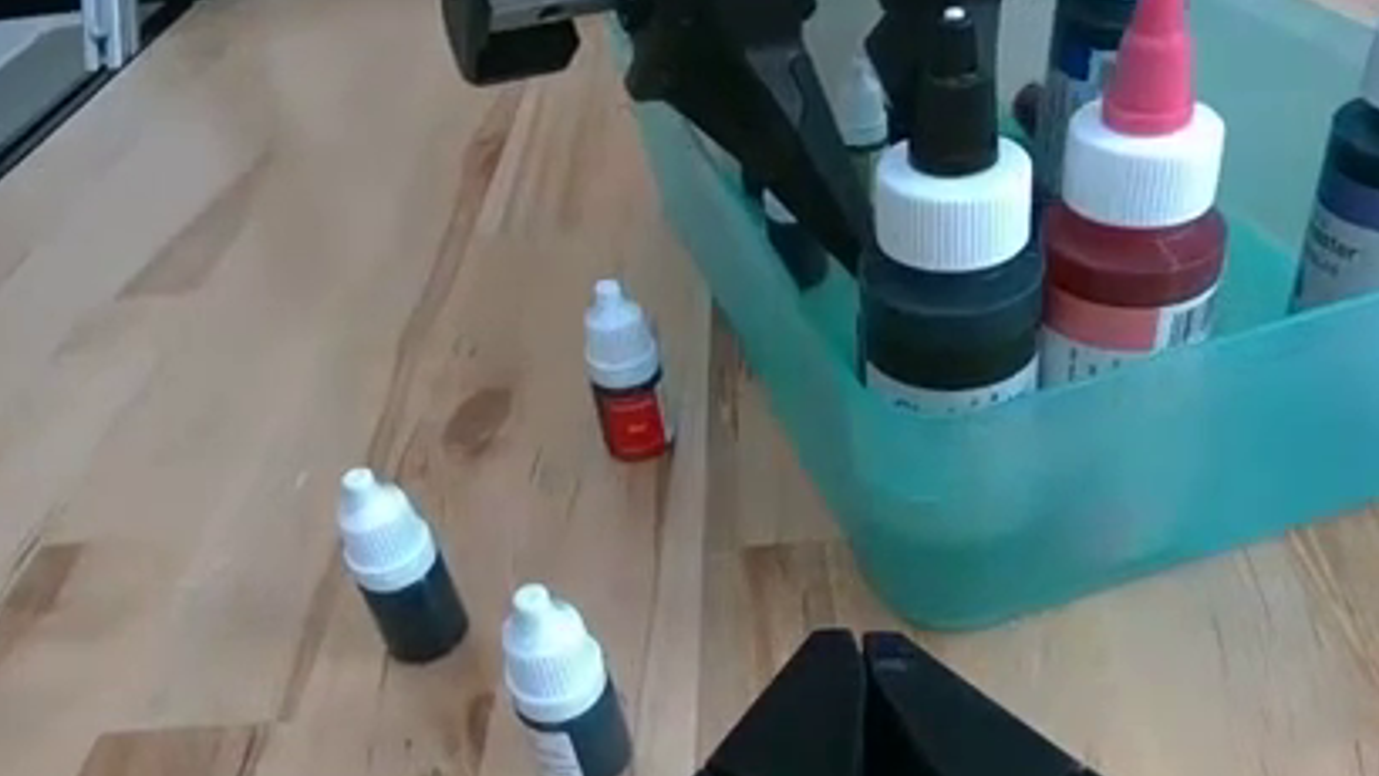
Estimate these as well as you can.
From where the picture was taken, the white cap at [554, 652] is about 19.6 cm away.
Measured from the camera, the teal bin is 20.7 cm away.
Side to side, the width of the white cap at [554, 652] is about 1.8 cm.
